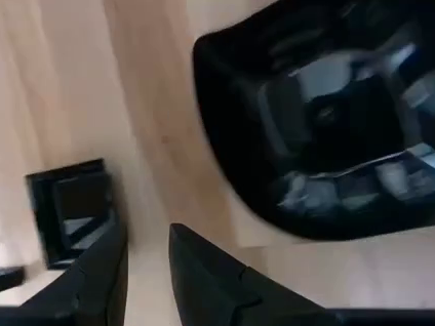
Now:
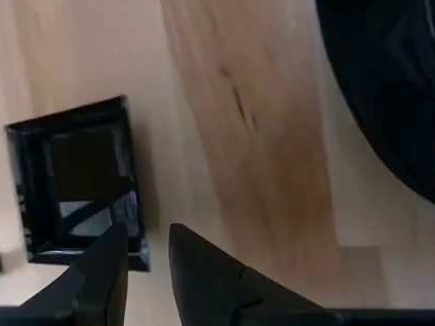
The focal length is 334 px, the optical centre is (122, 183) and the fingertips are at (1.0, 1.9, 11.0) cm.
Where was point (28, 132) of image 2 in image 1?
[40, 179]
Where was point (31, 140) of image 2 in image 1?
[44, 184]
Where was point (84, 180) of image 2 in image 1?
[83, 208]
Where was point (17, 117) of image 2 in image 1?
[33, 169]
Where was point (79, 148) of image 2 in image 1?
[76, 191]
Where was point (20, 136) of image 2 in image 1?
[35, 181]
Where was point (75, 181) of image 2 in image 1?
[76, 209]
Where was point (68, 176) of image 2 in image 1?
[70, 206]
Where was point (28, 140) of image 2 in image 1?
[42, 184]
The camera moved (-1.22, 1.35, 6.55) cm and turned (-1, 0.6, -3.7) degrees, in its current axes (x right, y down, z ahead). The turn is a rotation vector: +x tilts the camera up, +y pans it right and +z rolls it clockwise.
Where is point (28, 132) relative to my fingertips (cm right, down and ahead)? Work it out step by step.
In image 1: (40, 179)
Lens distortion: small
Corrected for the turn = (40, 179) rotated by (1, -0.6, 3.7) degrees = (37, 168)
Parallax in y = 168 - 132 = 36 px
Pixels from centre = 168 - 183 = -15 px
Depth = (focal length · move down - pixels from centre · move ahead) / parallax = (334 · 1.35 - (-15) · 6.55) / 36 = (450.9 - (-98.25)) / 36 = 549.15 / 36 = 15.3 cm
Right of the camera = (x - centre x) · depth / focal length = (28 - 122) · 15.3 / 334 = -4.3 cm
Down from the camera = (y - centre y) · depth / focal length = (132 - 183) · 15.3 / 334 = -2.3 cm
Offset = (right, down, depth) - fingertips = (-4.3, -2.3, 15.3) - (1.0, 1.9, 11.0) = (-5.3, -4.2, 4.3) cm
Would closing now pinch that exact spot? no
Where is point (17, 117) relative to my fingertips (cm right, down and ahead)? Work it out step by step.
In image 1: (33, 169)
Lens distortion: small
Corrected for the turn = (33, 169) rotated by (1, -0.6, 3.7) degrees = (30, 157)
Parallax in y = 157 - 117 = 40 px
Pixels from centre = 157 - 183 = -26 px
Depth = (focal length · move down - pixels from centre · move ahead) / parallax = (334 · 1.35 - (-26) · 6.55) / 40 = (450.9 - (-170.3)) / 40 = 621.2 / 40 = 15.5 cm
Right of the camera = (x - centre x) · depth / focal length = (17 - 122) · 15.5 / 334 = -4.9 cm
Down from the camera = (y - centre y) · depth / focal length = (117 - 183) · 15.5 / 334 = -3.1 cm
Offset = (right, down, depth) - fingertips = (-4.9, -3.1, 15.5) - (1.0, 1.9, 11.0) = (-5.9, -5.0, 4.5) cm
Would closing now pinch that exact spot? no
